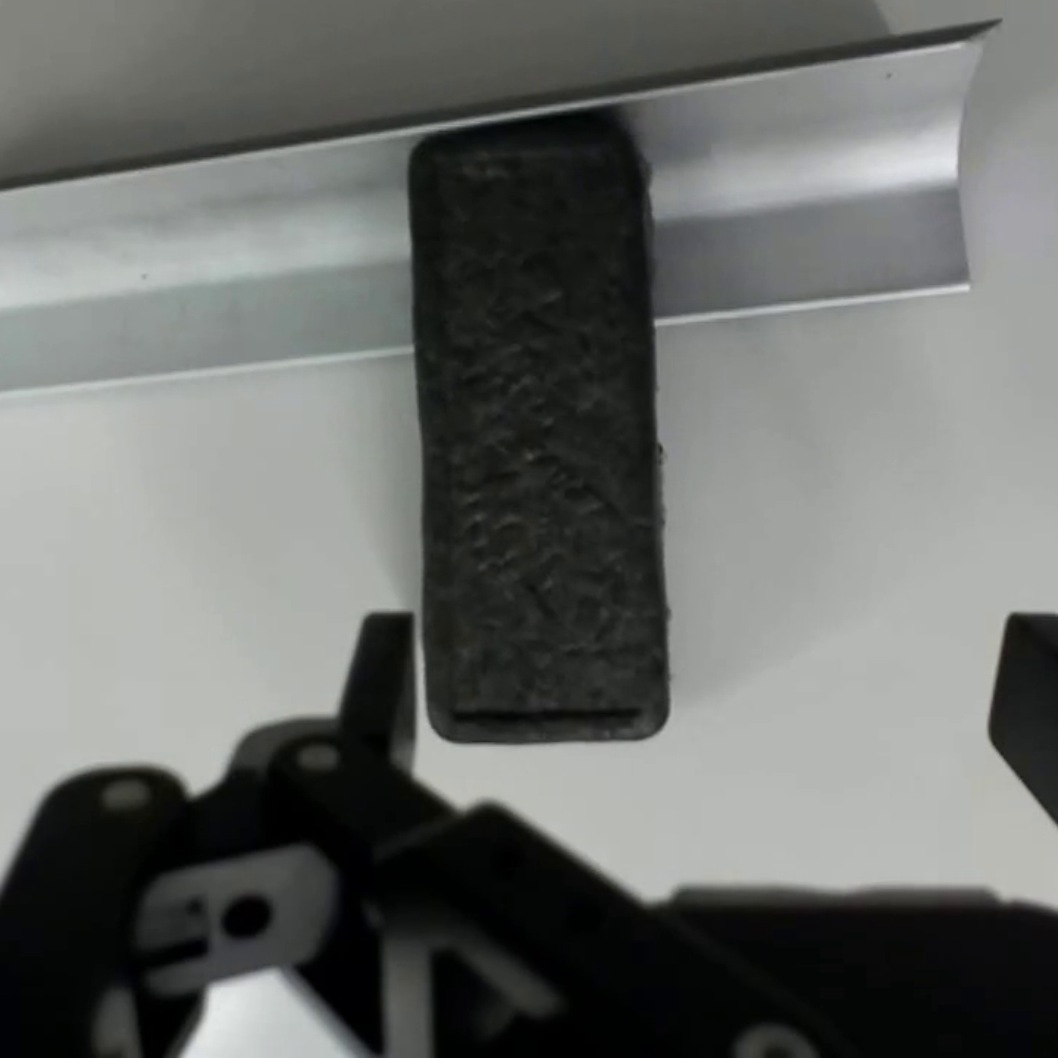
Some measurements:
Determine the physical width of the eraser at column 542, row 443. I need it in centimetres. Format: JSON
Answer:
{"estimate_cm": 4.8}
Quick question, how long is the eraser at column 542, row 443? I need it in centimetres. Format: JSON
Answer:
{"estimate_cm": 12.7}
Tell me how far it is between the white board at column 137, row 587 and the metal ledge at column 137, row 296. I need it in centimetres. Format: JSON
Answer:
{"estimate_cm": 7.7}
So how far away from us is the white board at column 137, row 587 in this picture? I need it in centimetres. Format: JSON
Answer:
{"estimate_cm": 28.3}
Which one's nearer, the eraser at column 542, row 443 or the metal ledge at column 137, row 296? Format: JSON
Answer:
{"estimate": "eraser"}
